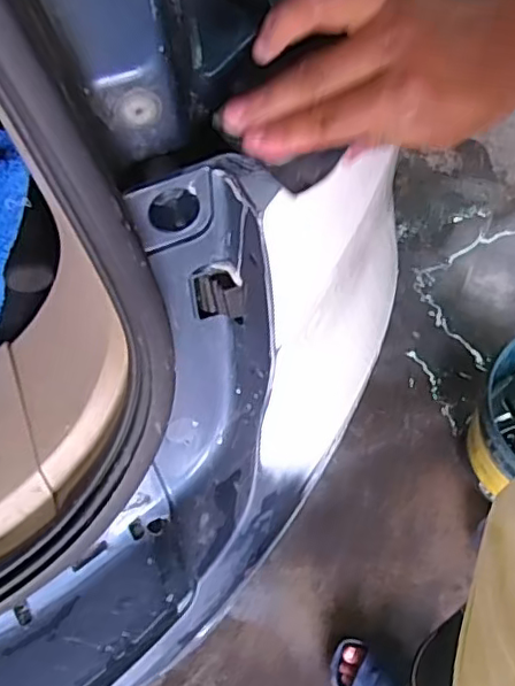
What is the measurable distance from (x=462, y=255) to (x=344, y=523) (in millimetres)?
705

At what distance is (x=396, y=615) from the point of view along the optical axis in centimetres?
121.8

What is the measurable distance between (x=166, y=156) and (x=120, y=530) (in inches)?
11.85

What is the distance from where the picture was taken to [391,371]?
1415 millimetres

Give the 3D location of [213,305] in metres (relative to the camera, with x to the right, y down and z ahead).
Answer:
(-0.028, -0.024, 0.449)

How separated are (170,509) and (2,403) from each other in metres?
0.157

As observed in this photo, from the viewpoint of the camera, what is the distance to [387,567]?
1.243 metres

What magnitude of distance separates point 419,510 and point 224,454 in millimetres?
853

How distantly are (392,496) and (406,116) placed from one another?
1.059m

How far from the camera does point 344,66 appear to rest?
34.0 cm

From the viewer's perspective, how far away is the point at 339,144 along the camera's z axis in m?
0.353

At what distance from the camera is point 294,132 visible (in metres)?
0.354

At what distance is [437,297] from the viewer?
4.894 ft

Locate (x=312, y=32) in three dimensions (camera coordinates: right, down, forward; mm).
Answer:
(29, -154, 340)

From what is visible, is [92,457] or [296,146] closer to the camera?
[296,146]

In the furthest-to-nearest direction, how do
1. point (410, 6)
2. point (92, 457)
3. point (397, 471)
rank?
point (397, 471) > point (92, 457) > point (410, 6)

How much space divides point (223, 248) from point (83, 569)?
291 millimetres

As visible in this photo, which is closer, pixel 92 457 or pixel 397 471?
pixel 92 457

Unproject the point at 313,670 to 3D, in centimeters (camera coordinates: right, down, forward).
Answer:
(11.0, 63.4, 119.2)

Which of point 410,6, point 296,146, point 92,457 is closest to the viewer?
point 410,6

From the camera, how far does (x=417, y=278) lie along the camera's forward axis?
1.513 meters

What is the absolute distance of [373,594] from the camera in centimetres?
123.0
